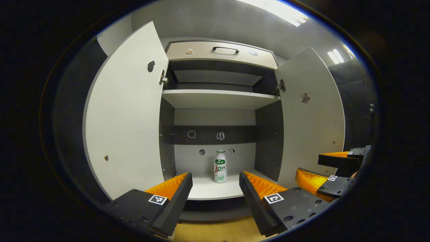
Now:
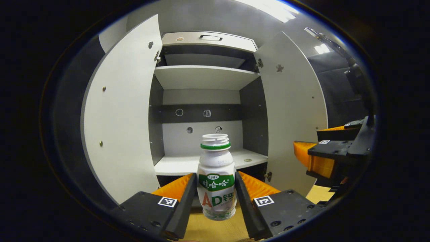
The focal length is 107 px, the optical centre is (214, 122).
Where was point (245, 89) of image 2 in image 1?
[261, 109]
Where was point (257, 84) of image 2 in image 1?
[275, 107]
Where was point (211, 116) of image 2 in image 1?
[224, 139]
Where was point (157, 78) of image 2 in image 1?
[166, 99]
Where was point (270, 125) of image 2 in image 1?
[284, 157]
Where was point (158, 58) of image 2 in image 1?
[165, 80]
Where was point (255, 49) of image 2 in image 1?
[276, 66]
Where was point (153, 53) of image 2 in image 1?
[156, 76]
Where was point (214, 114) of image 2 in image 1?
[227, 136]
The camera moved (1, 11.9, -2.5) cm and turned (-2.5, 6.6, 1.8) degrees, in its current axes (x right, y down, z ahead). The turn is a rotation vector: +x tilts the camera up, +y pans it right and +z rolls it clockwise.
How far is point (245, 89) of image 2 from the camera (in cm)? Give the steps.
Match in image 1: (261, 109)
Lens distortion: too large to triangulate
Depth ≈ 60.9 cm
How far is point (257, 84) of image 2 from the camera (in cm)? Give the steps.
Match in image 1: (275, 107)
Lens distortion: too large to triangulate
Depth ≈ 48.3 cm
